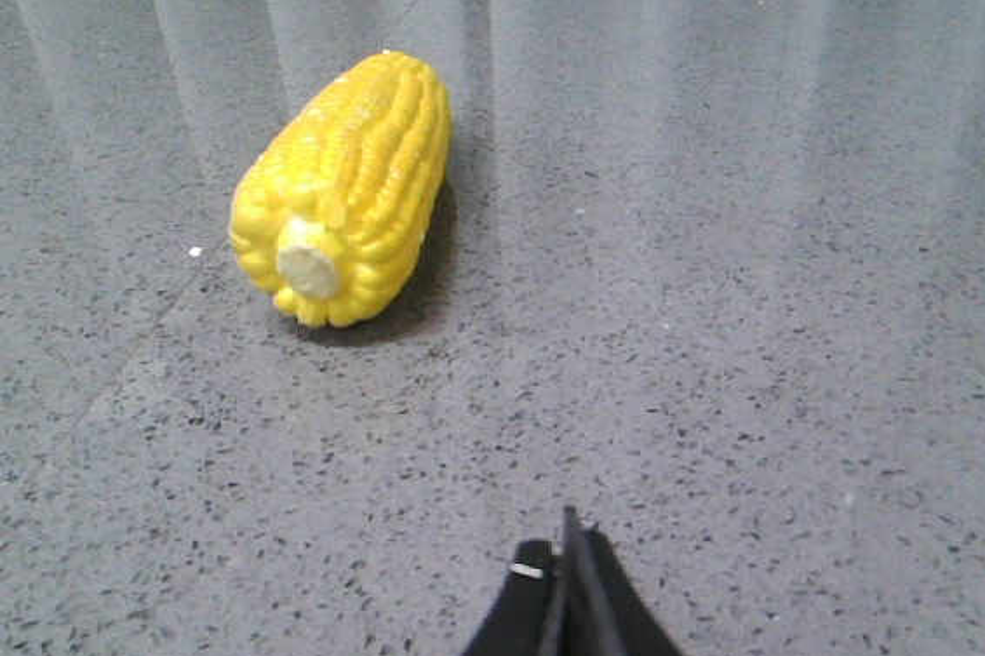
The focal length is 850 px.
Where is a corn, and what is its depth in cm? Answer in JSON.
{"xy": [350, 187], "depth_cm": 22.6}
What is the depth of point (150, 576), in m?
0.17
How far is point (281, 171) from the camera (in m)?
0.23
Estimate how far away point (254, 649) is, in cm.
16.1
